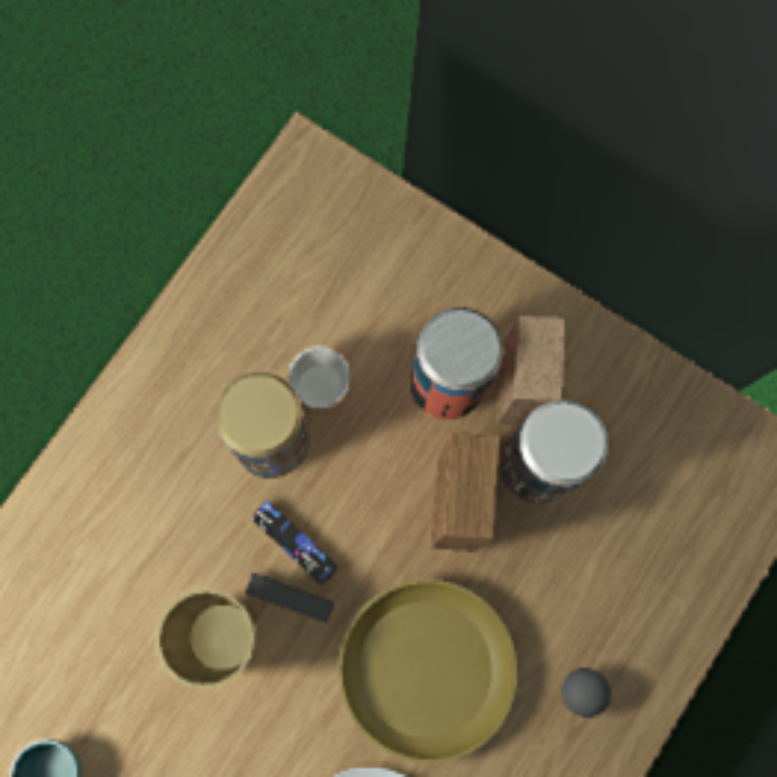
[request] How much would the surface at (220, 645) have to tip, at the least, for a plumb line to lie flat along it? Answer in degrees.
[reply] 90
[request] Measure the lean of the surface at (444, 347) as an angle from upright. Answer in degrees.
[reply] 90
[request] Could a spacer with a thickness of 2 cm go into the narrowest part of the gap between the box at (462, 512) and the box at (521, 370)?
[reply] Yep.
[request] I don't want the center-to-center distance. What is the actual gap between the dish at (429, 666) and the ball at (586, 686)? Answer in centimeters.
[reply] 4
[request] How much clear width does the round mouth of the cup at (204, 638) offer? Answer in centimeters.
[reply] 7
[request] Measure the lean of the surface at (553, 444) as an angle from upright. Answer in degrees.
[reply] 90
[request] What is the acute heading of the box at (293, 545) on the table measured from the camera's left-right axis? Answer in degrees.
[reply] 42
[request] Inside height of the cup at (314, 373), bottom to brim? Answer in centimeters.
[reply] 4
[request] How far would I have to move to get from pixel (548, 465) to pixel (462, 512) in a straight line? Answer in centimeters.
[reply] 7
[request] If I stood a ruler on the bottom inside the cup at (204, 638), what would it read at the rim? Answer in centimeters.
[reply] 10
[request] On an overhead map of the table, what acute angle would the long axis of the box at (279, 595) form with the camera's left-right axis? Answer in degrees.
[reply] 19
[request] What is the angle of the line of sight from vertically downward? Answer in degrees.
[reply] 14
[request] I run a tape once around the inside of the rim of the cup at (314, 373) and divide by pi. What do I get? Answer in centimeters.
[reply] 5
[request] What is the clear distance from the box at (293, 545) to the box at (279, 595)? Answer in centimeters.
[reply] 1
